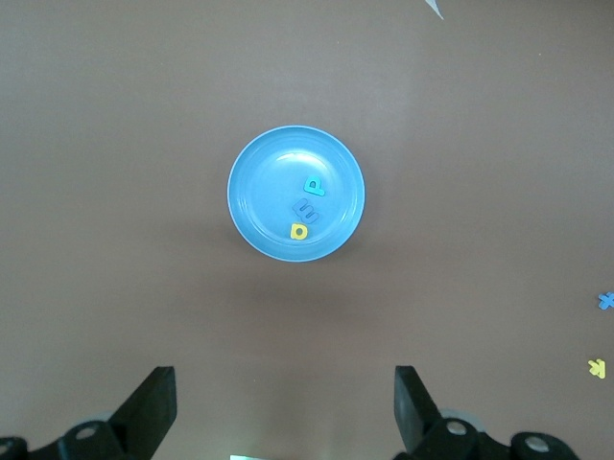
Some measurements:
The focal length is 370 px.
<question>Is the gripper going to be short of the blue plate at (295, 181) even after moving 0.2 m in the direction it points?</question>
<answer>Yes.</answer>
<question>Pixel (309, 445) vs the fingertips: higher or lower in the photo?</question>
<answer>Lower.</answer>
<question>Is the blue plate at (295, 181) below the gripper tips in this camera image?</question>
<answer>No.</answer>
